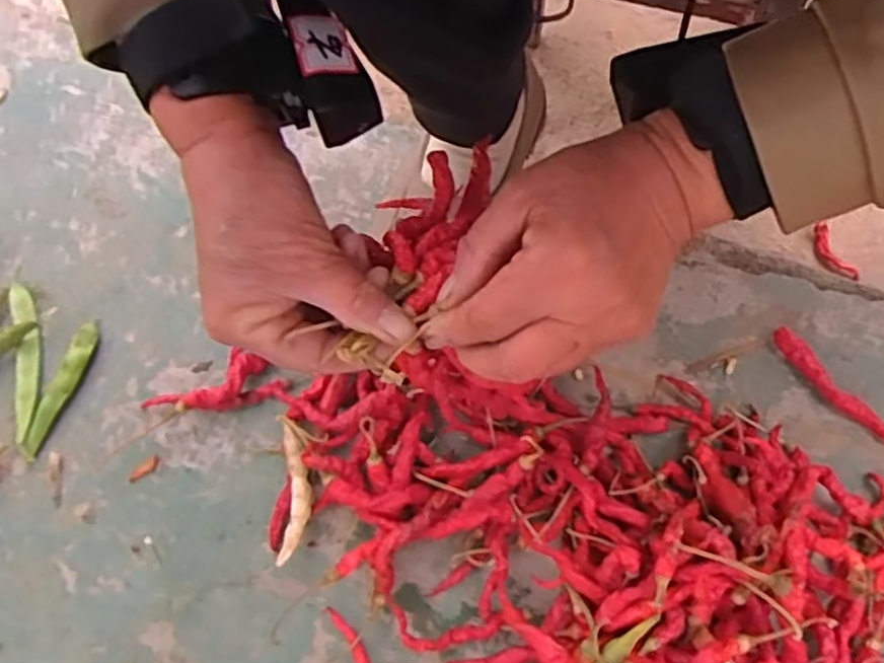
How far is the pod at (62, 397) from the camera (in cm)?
47.5
